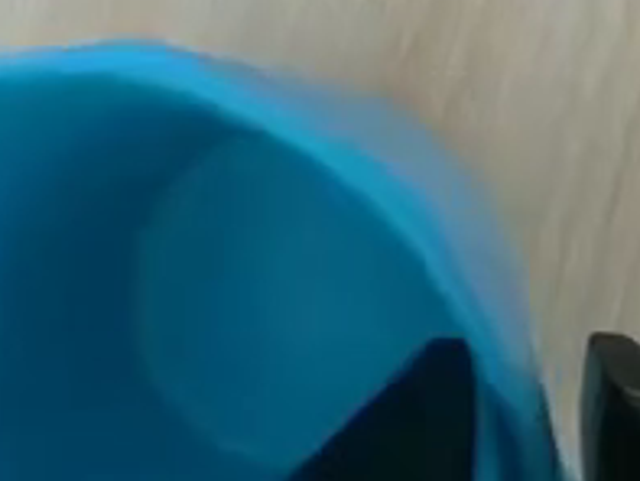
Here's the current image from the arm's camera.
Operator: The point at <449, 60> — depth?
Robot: about 7.2 in
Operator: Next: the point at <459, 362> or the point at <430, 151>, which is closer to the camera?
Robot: the point at <459, 362>
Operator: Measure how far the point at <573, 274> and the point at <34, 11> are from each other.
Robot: about 4.3 in
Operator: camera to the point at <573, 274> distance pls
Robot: about 7.2 in
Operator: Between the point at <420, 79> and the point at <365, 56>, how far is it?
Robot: about 0.4 in
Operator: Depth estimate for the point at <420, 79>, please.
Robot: about 7.2 in
